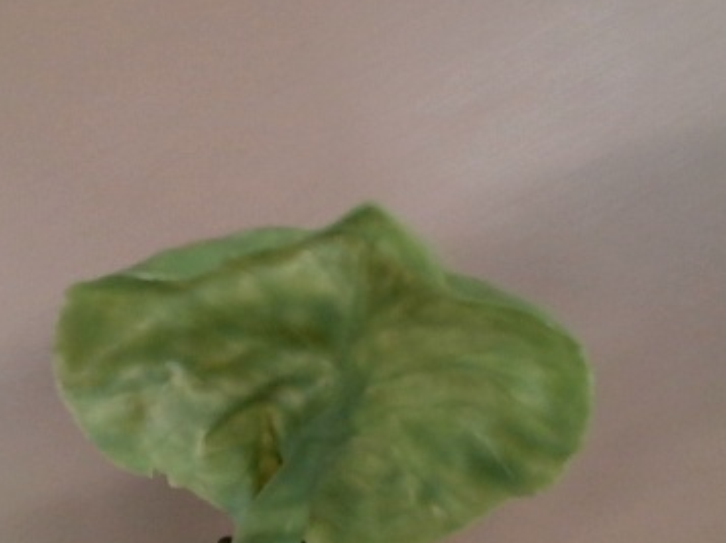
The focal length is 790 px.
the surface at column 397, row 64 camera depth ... 10.5 inches.
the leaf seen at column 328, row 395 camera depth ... 7.9 inches.
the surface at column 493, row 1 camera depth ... 10.4 inches.
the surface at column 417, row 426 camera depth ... 7.8 inches.
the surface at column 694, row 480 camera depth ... 10.7 inches.
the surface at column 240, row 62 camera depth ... 10.6 inches.
